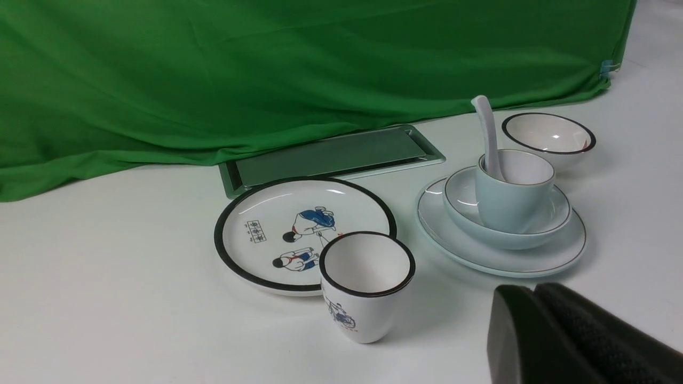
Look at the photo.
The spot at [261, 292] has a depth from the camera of 46.2cm.
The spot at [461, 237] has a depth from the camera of 50.9cm.
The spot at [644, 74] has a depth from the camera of 94.2cm.
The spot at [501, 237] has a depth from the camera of 46.2cm.
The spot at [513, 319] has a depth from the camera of 9.9cm.
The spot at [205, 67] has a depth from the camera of 61.1cm.
